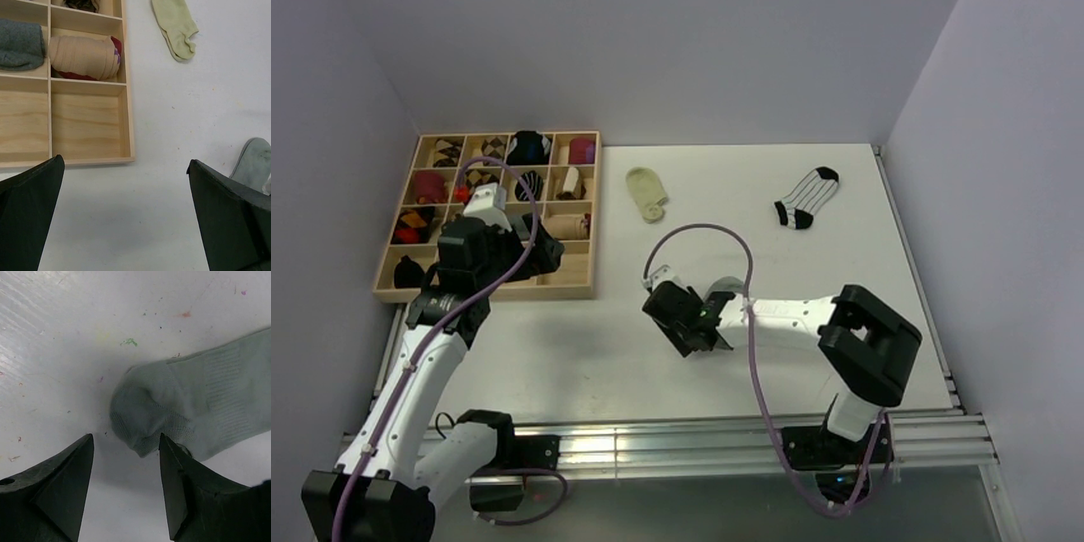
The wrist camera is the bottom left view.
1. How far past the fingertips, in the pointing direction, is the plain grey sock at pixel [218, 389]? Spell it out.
four centimetres
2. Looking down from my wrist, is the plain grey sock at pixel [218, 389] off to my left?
no
